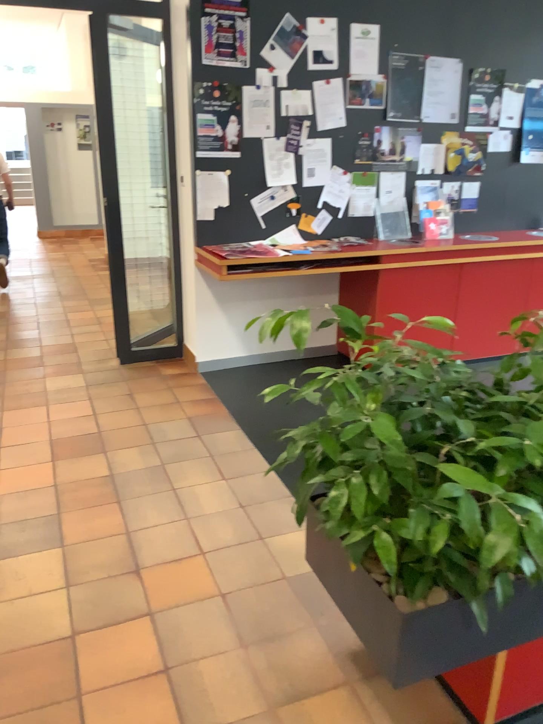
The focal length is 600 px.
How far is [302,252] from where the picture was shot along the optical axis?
3.91 m

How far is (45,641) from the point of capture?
192 cm

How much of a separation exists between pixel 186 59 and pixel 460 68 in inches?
78.6

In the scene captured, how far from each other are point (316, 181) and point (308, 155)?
0.18m

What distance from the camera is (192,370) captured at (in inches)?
168

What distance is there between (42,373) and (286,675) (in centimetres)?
303

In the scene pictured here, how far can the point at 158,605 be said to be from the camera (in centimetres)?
207

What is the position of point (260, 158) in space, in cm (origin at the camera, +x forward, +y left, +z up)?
(393, 7, 128)

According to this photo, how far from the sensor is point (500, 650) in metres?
1.51

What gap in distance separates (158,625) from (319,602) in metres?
0.55

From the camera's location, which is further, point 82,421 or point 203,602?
point 82,421

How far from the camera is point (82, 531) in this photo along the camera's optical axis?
2.47 metres

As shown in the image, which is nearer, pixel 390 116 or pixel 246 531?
pixel 246 531

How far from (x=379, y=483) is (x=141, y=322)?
375cm

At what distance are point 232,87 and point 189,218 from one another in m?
0.83

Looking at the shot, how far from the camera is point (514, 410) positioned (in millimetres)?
1698

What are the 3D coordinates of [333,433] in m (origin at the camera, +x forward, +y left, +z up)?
(1.62, -0.17, -0.21)

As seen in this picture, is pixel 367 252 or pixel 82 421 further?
pixel 367 252

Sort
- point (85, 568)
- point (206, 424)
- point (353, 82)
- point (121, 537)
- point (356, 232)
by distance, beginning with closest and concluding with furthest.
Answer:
point (85, 568) → point (121, 537) → point (206, 424) → point (353, 82) → point (356, 232)

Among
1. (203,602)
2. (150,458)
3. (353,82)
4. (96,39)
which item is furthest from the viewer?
(353,82)

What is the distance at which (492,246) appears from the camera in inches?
166

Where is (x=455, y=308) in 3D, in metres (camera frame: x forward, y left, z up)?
(4.30, -1.32, 0.33)

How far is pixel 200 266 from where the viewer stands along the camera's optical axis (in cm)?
383
